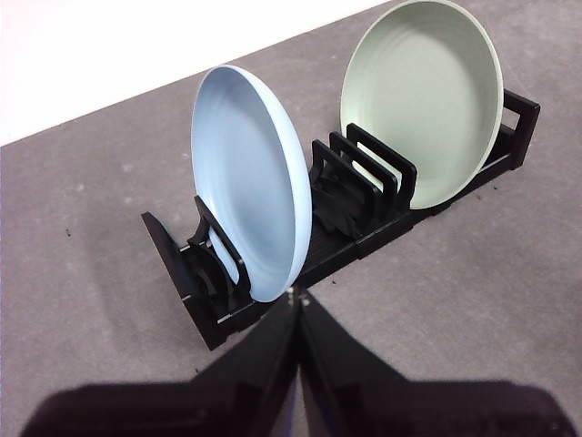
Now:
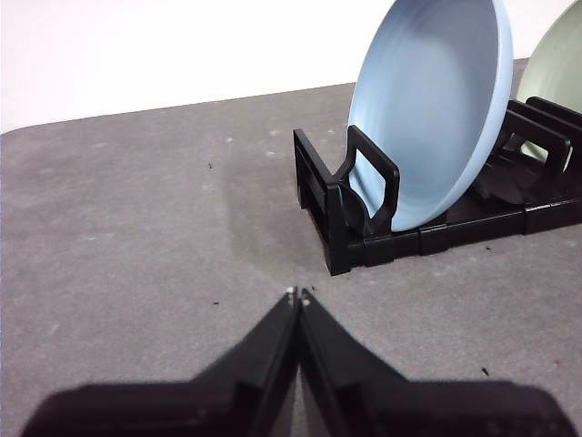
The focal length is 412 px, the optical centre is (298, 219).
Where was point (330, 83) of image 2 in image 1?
[174, 78]
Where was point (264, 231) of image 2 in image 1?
[141, 311]
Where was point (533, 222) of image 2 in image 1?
[365, 248]
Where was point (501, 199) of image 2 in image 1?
[338, 231]
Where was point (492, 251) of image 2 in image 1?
[337, 285]
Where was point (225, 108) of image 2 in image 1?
[67, 137]
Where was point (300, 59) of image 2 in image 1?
[134, 62]
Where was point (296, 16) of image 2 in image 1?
[114, 20]
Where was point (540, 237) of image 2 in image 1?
[372, 258]
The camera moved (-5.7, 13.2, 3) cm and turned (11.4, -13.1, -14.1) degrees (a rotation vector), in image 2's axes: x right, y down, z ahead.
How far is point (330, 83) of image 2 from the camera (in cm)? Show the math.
Match in image 1: (174, 78)
Lens distortion: small
Without the rotation = (174, 78) rotated by (-11.4, 13.1, 14.1) degrees = (300, 155)
Shift in y = 155 - 83 = 72 px
Pixels from centre = 155 - 219 = -64 px
Depth = (focal length × move down - pixels from centre × move ahead) / shift = (412 × 13.2 - (-64) × 3) / 72 = (5438.4 - (-192)) / 72 = 5630.4 / 72 = 78.2 cm
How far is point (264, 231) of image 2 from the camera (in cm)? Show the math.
Match in image 1: (141, 311)
Lens distortion: small
Without the rotation = (141, 311) rotated by (-11.4, 13.1, 14.1) degrees = (209, 362)
Shift in y = 362 - 231 = 131 px
Pixels from centre = 362 - 219 = 143 px
Depth = (focal length × move down - pixels from centre × move ahead) / shift = (412 × 13.2 - 143 × 3) / 131 = (5438.4 - 429) / 131 = 5009.4 / 131 = 38.2 cm
